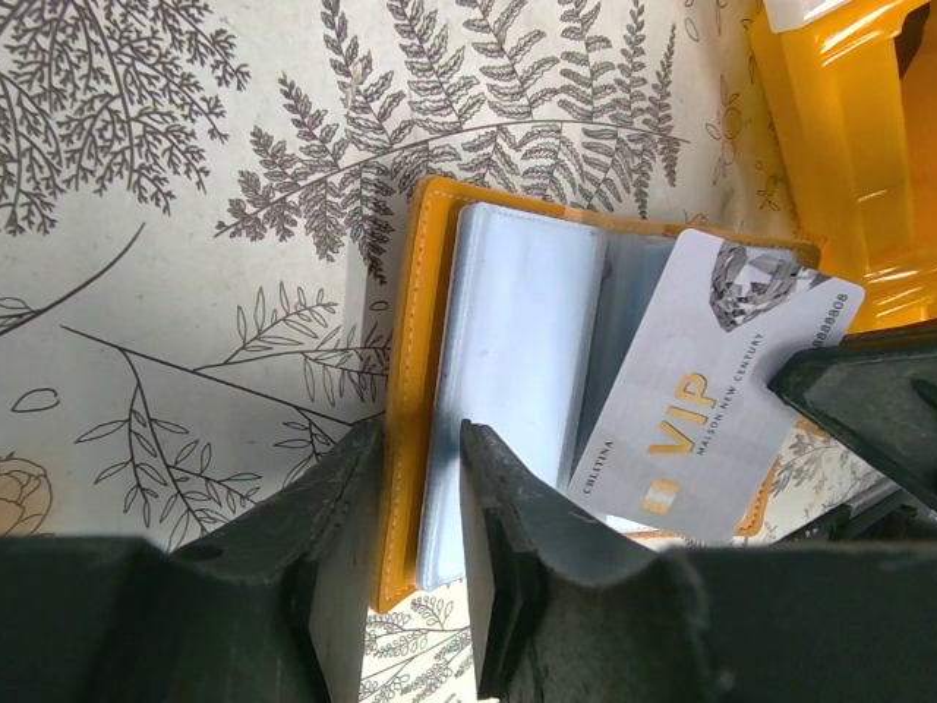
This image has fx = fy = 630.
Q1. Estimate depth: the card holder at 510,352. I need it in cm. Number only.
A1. 15.5

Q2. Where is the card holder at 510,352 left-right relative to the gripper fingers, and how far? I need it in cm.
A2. right by 2.2

